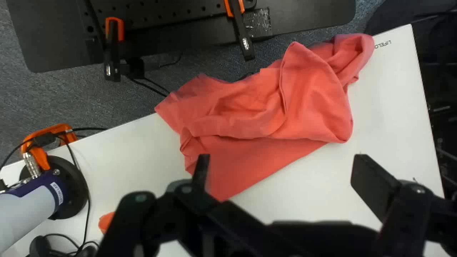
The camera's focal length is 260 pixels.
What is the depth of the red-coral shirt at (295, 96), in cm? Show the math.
Physical size ≈ 38.7 cm
Edges: (182, 152), (366, 62)
Apparent size = √((366 - 182)² + (152 - 62)²) = 205 px
Depth = focal length × physical size / apparent size = 260 × 38.7 / 205 = 49.1 cm
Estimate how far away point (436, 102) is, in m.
0.946
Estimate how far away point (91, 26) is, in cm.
46.0
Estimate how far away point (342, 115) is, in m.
0.456
